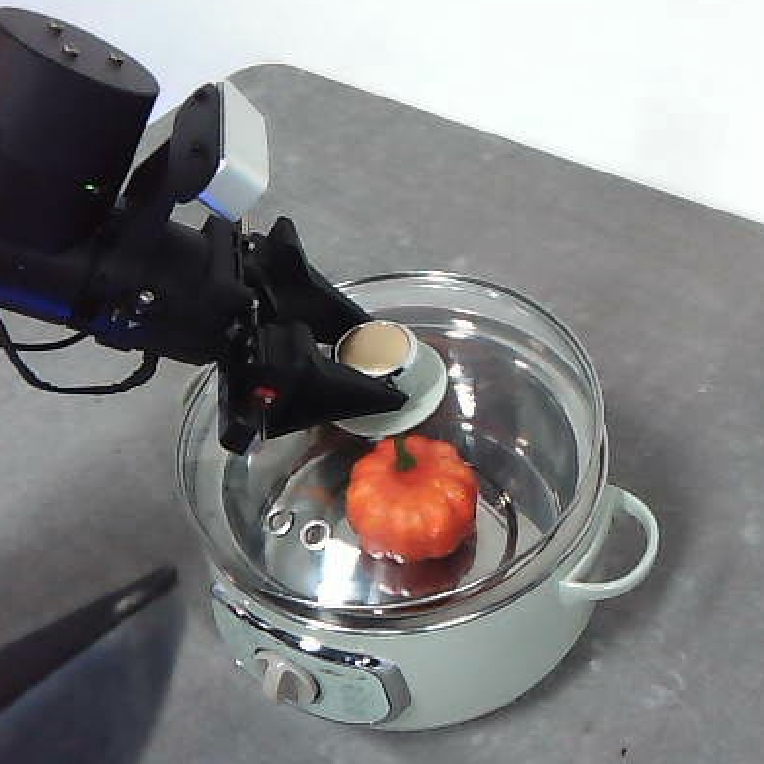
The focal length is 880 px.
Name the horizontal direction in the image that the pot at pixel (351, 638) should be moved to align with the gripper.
Right.
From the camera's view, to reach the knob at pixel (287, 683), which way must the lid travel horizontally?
Left.
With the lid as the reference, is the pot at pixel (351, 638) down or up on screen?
Down.
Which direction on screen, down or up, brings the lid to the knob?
Down.
